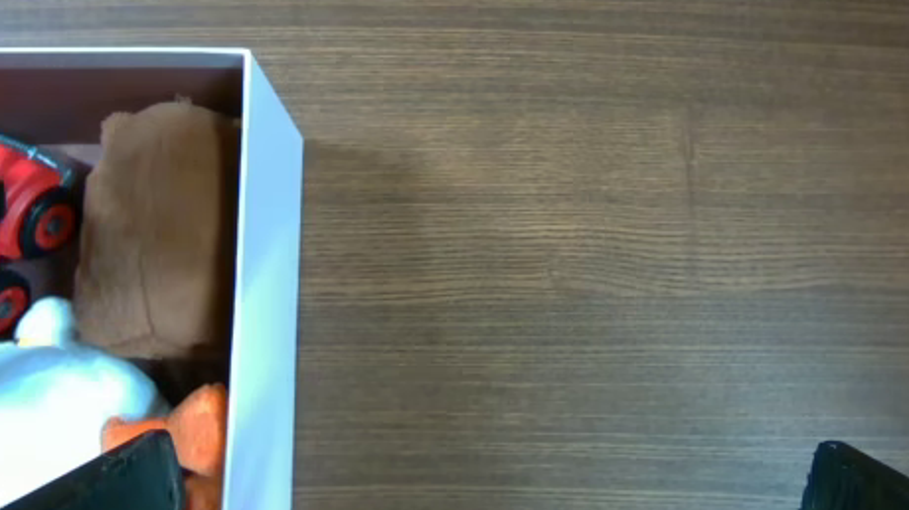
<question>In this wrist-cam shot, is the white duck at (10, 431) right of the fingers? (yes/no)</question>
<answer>No.</answer>
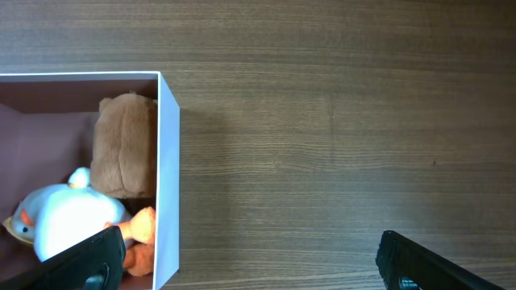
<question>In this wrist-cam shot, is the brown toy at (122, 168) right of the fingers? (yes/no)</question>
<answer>No.</answer>
